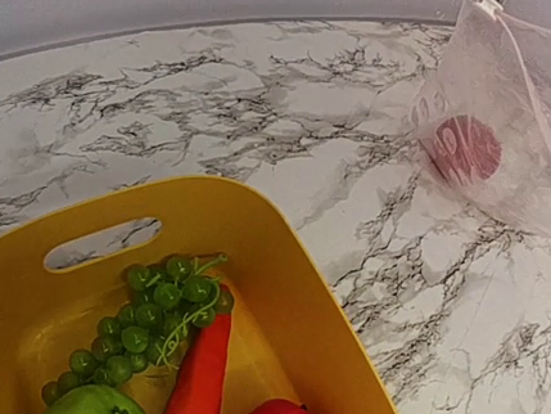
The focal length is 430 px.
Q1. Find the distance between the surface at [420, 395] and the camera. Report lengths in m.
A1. 0.346

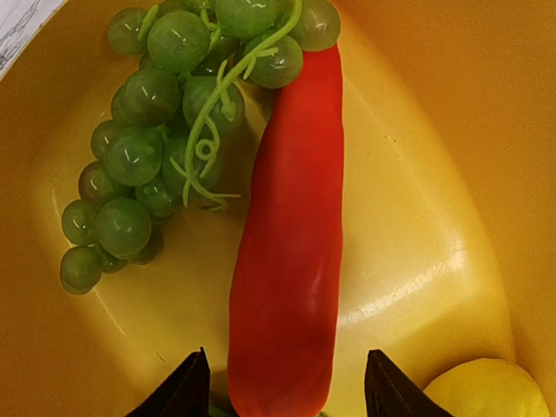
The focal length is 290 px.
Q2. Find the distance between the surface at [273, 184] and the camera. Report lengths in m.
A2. 0.092

